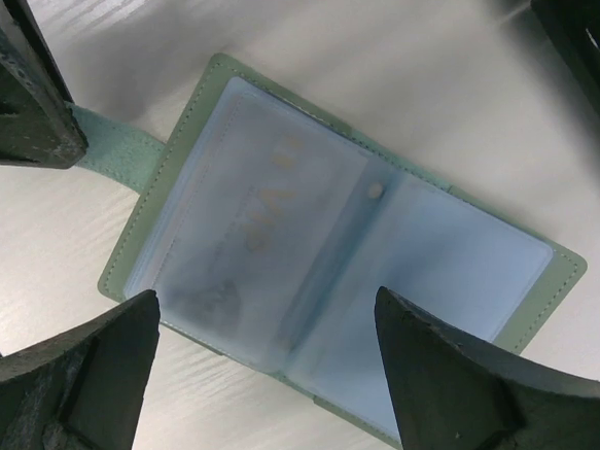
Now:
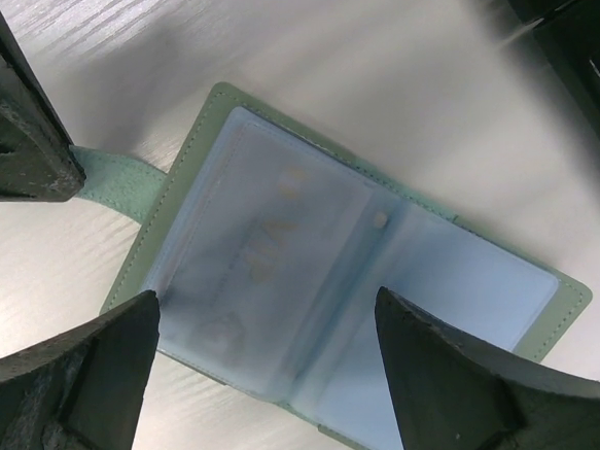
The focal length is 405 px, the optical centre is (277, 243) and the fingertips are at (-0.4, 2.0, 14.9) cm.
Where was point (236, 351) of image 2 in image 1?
[232, 321]
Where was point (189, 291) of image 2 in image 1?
[186, 260]
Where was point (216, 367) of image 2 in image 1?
[213, 337]
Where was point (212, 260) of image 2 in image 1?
[208, 228]
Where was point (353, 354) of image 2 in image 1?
[349, 328]
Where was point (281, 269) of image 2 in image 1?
[276, 238]
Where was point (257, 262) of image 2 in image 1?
[253, 231]
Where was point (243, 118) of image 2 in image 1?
[240, 89]
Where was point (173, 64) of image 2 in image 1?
[175, 36]
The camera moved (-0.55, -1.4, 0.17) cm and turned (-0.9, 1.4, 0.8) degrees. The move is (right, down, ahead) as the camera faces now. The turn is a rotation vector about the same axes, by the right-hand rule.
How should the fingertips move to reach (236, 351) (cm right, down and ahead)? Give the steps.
Same point in image 1: (232, 321)
Lens distortion: small
Without the rotation = (232, 321) rotated by (0.9, -1.4, -0.8) degrees = (223, 315)
Disparity in y = 315 - 351 = -36 px
Pixels from centre = 315 - 243 = 72 px
Depth = (focal length * move down - pixels from centre * move ahead) / disparity = (405 * (-1.4) - 72 * 0.17) / (-36) = (-567 - 12.24) / (-36) = -579.24 / (-36) = 16.1 cm
Right of the camera = (x - centre x) * depth / focal length = (236 - 277) * 16.1 / 405 = -1.6 cm
Down from the camera = (y - centre y) * depth / focal length = (351 - 243) * 16.1 / 405 = 4.3 cm
From the fingertips = (right, down, depth) - fingertips = (-1.6, 4.3, 16.1) - (-0.4, 2.0, 14.9) = (-1.2, 2.3, 1.2) cm
Would the fingertips close on that exact spot? no
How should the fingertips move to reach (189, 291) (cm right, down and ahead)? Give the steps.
Same point in image 1: (186, 260)
Lens distortion: small
Without the rotation = (186, 260) rotated by (0.9, -1.4, -0.8) degrees = (176, 255)
Disparity in y = 255 - 291 = -36 px
Pixels from centre = 255 - 243 = 12 px
Depth = (focal length * move down - pixels from centre * move ahead) / disparity = (405 * (-1.4) - 12 * 0.17) / (-36) = (-567 - 2.04) / (-36) = -569.04 / (-36) = 15.8 cm
Right of the camera = (x - centre x) * depth / focal length = (189 - 277) * 15.8 / 405 = -3.4 cm
Down from the camera = (y - centre y) * depth / focal length = (291 - 243) * 15.8 / 405 = 1.9 cm
From the fingertips = (right, down, depth) - fingertips = (-3.4, 1.9, 15.8) - (-0.4, 2.0, 14.9) = (-3.0, -0.1, 0.9) cm
Would the fingertips close on that exact spot? maybe
